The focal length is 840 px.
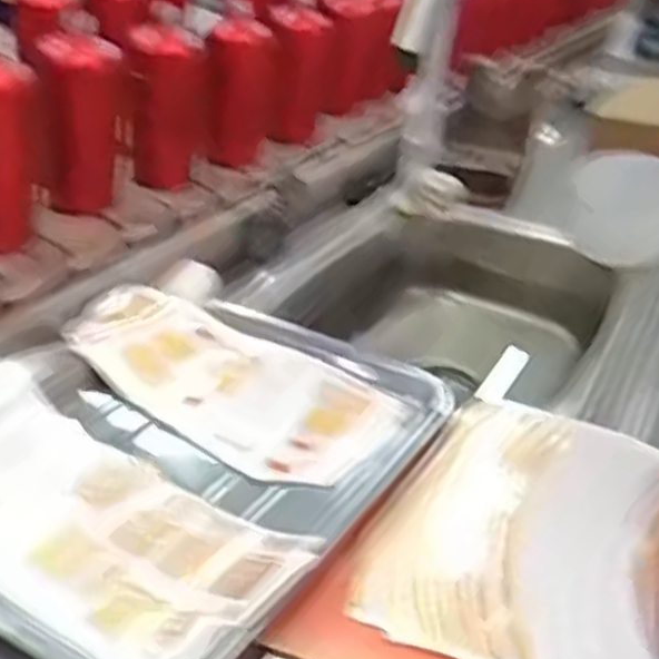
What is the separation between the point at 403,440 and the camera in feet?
1.956

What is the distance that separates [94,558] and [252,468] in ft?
0.401

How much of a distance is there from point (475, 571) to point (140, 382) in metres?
0.284

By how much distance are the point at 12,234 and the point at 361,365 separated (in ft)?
1.150

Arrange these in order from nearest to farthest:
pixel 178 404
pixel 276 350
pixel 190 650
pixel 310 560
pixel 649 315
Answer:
pixel 190 650 < pixel 310 560 < pixel 178 404 < pixel 276 350 < pixel 649 315

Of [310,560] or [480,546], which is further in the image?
[480,546]

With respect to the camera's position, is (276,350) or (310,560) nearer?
(310,560)

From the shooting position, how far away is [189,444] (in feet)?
1.894

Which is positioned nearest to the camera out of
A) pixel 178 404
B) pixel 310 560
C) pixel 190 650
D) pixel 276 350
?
pixel 190 650

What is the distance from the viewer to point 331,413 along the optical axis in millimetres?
610

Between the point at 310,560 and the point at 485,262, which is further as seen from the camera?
the point at 485,262

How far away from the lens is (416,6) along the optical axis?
0.778 meters

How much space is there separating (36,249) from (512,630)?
55.1cm

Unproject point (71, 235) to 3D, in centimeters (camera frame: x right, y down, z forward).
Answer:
(-24.9, -9.1, 81.5)

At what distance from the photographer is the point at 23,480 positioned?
53.2 centimetres

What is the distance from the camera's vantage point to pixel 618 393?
106.4cm

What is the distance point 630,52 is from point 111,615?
2506mm

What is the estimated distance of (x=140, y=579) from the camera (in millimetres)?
464

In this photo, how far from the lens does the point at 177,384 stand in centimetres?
63.0

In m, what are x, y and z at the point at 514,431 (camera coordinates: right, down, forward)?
(0.138, 0.076, 0.622)

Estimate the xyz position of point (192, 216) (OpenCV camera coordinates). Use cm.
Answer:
(-14.2, -11.7, 86.8)

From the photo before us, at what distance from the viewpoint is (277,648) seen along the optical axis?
434mm

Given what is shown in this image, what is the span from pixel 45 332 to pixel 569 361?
62.3 centimetres
